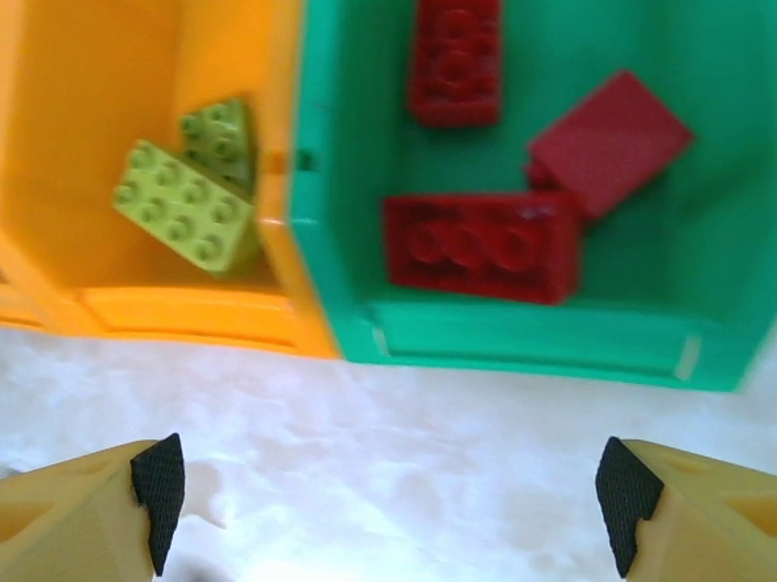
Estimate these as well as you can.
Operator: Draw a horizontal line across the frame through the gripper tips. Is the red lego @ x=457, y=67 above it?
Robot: Yes.
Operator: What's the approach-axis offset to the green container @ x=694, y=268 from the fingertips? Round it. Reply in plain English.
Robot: Something like 0.07 metres.
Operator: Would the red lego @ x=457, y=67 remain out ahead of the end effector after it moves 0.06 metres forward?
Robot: Yes
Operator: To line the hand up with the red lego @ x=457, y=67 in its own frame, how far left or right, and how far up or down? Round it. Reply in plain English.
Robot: You'd move 0.03 metres to the right and 0.06 metres up.
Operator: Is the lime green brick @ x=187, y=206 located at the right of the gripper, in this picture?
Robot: No
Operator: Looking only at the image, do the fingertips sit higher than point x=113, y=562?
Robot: Yes.
